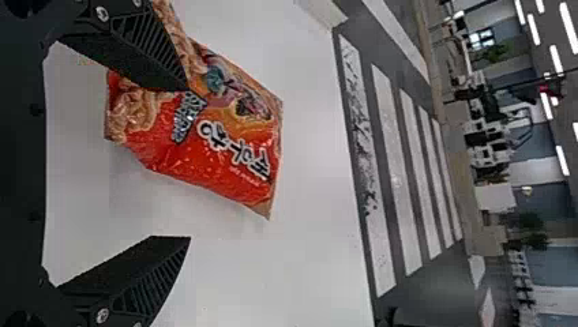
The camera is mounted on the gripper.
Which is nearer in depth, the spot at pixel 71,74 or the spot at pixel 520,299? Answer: the spot at pixel 71,74
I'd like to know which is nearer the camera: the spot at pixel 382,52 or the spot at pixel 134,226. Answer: the spot at pixel 134,226
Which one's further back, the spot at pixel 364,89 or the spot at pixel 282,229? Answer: the spot at pixel 364,89
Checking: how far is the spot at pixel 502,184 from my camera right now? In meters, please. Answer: roughly 7.25 metres
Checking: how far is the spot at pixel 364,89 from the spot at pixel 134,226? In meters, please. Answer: roughly 2.90 metres
